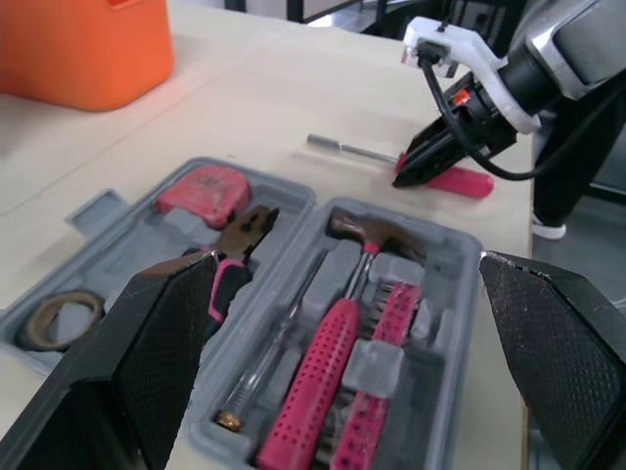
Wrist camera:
pixel x=461, y=203 vs pixel x=252, y=317 nearer: Pixel x=252, y=317.
depth at the hammer near x=342, y=324: 22.5 centimetres.
the pink tape measure near x=201, y=191 distance to camera: 30.0 centimetres.
more remote of pixel x=134, y=452 and the pliers near x=230, y=246: The pliers near x=230, y=246.
sensor-to-tape roll near x=44, y=317 distance: 22.5 centimetres.
further back: pixel x=574, y=316 or pixel x=328, y=164: Pixel x=328, y=164.
pixel x=575, y=407 camera distance: 6.5 centimetres.
